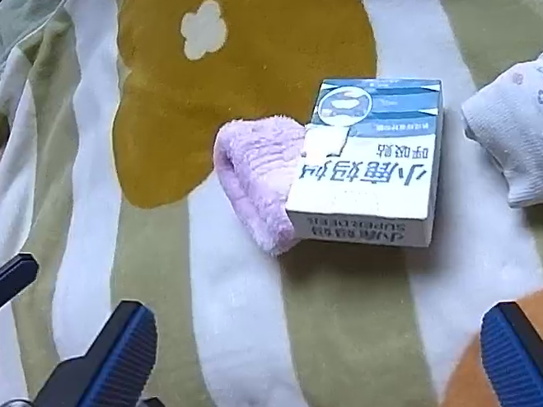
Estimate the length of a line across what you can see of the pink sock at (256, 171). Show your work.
True size ≈ 6.5 cm
Endpoints: (252, 237), (260, 119)
Apparent size = √((260 - 252)² + (237 - 119)²) = 118 px
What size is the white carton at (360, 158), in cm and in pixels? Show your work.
True size ≈ 6.5 cm
Endpoints: (302, 153), (438, 165)
Apparent size = √((438 - 302)² + (165 - 153)²) = 137 px
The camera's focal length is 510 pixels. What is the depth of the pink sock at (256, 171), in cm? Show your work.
Distance from the camera = focal length · true size / apparent size = 510 · 6.5 / 118 = 28.1 cm
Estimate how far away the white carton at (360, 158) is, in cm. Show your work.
Distance from the camera = focal length · true size / apparent size = 510 · 6.5 / 137 = 24.2 cm
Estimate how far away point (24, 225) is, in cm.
42.8
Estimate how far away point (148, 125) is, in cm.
38.4
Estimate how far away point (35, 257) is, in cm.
39.3
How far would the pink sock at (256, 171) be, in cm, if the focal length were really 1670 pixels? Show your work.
Distance from the camera = focal length · true size / apparent size = 1670 · 6.5 / 118 = 92.0 cm
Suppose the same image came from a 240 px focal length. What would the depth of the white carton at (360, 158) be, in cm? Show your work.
Distance from the camera = focal length · true size / apparent size = 240 · 6.5 / 137 = 11.4 cm
